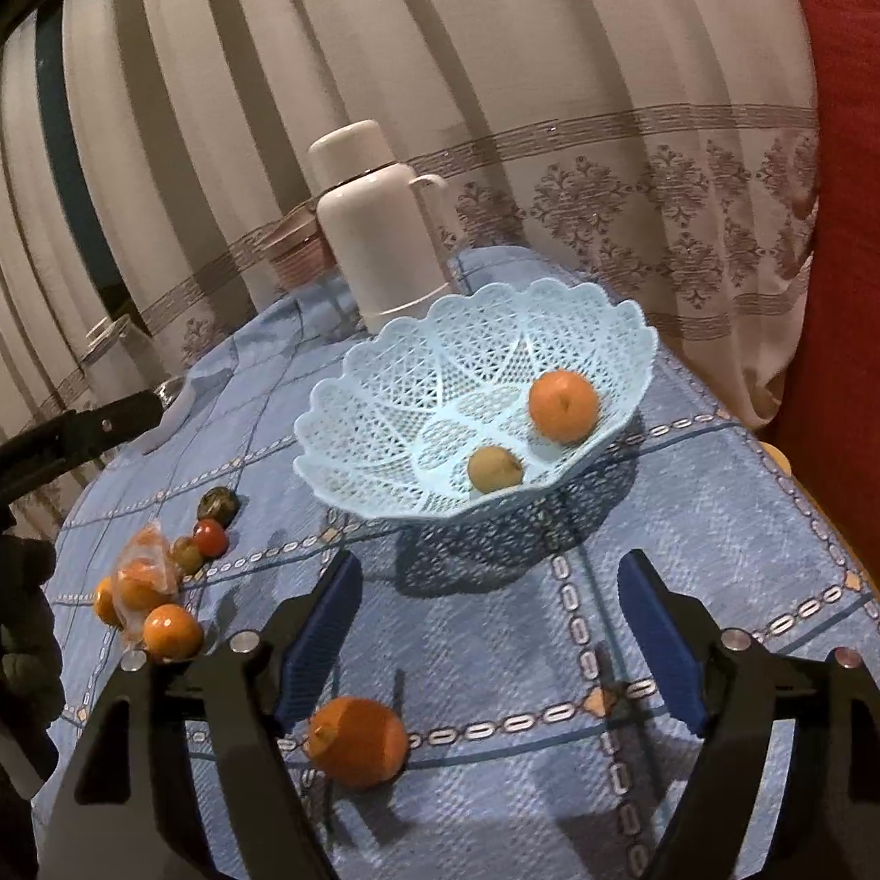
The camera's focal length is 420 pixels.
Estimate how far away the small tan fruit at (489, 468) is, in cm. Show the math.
True size ≈ 2.8 cm
Opposite edges: (468, 474), (519, 461)
Apparent size = √((519 − 468)² + (474 − 461)²) = 53 px
Depth = focal length × true size ÷ apparent size = 420 × 2.8 ÷ 53 = 22.2 cm
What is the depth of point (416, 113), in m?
0.484
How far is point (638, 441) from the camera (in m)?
0.226
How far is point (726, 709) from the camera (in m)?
0.053
